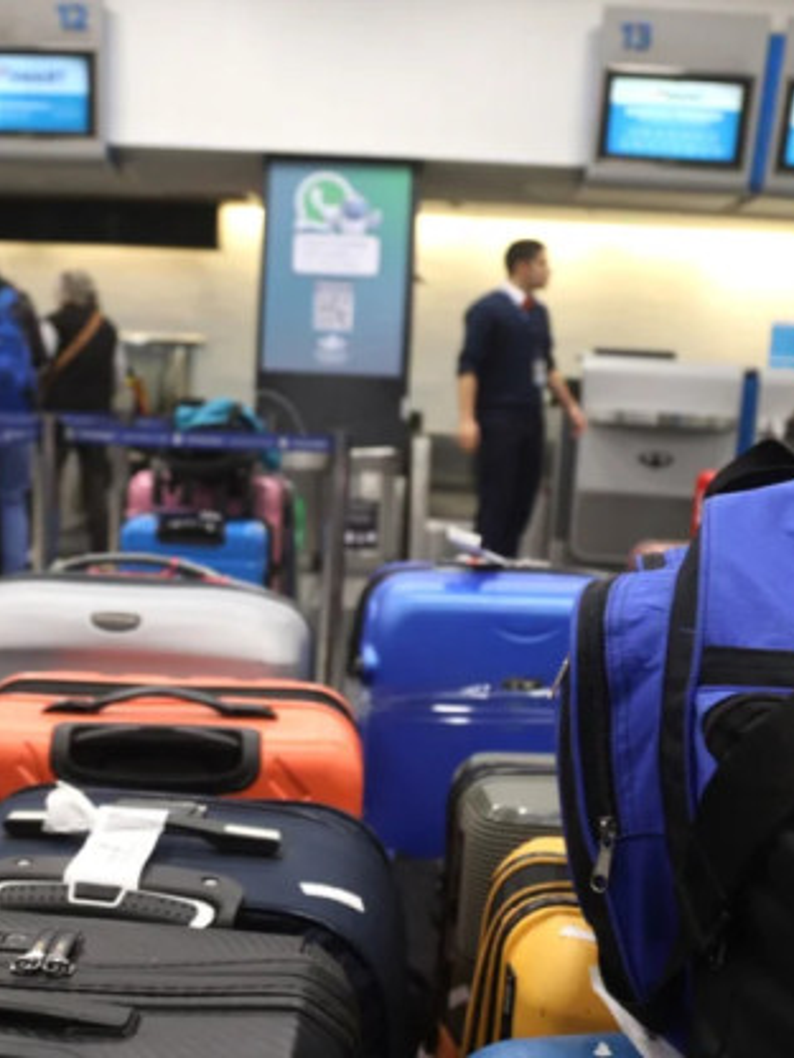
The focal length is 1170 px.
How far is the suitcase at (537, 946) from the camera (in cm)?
124.3
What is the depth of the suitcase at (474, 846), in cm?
155.9
